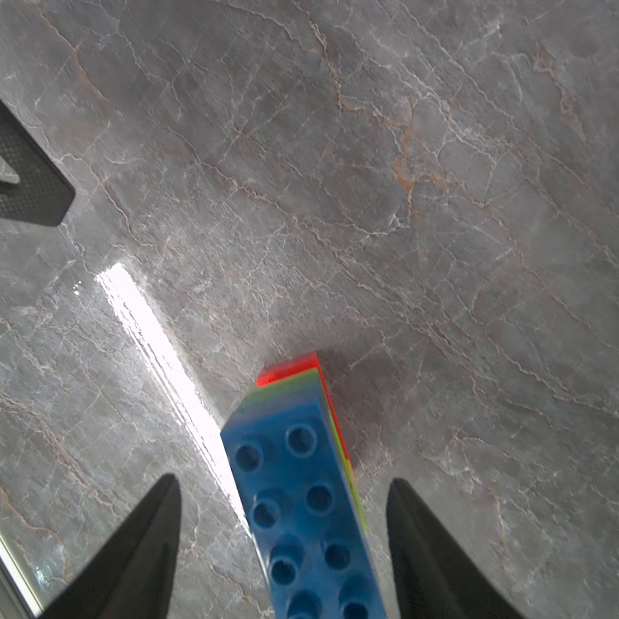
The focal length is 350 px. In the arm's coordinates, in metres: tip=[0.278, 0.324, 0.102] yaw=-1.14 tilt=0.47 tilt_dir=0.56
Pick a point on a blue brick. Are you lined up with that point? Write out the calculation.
Blue brick: at (303, 514)
Spot straight below the gripper: (280, 491)
Offset right in the picture ≈ 0.007 m
Offset up in the picture ≈ -0.006 m
Picture right, in the arm's axes = (cos(yaw), sin(yaw)) = (cos(-1.14), sin(-1.14)) = (0.418, -0.909)
Picture up, in the arm's axes = (-sin(yaw), cos(yaw)) = (0.909, 0.418)
Move = offset right × picture right + offset up × picture up = 0.007 × (0.418, -0.909) + (-0.006) × (0.909, 0.418) = (-0.003, -0.009) m
Target = tip + move = (0.278, 0.324) + (-0.003, -0.009) = (0.275, 0.315) m
Distance to move = √((-0.003)² + (-0.009)²) = 0.009 m
Lined up (within 0.02 m)? 0.009 < 0.02, so yes
